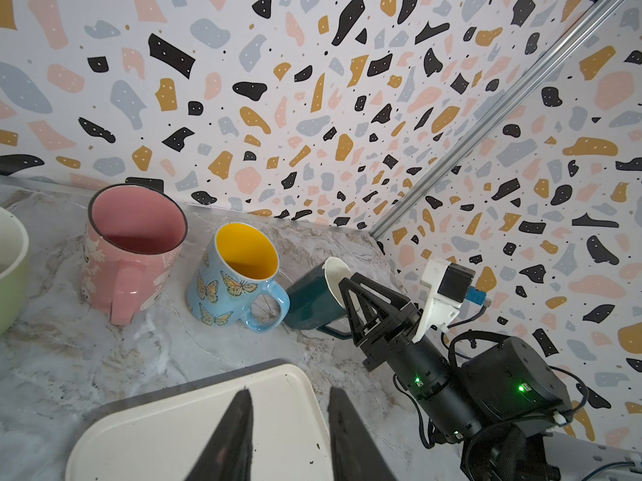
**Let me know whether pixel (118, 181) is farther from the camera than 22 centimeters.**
Yes.

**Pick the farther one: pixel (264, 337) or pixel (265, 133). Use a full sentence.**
From the camera's viewpoint, the farther of pixel (264, 337) and pixel (265, 133) is pixel (265, 133).

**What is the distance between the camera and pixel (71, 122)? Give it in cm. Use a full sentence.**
The depth at pixel (71, 122) is 31.5 centimeters.

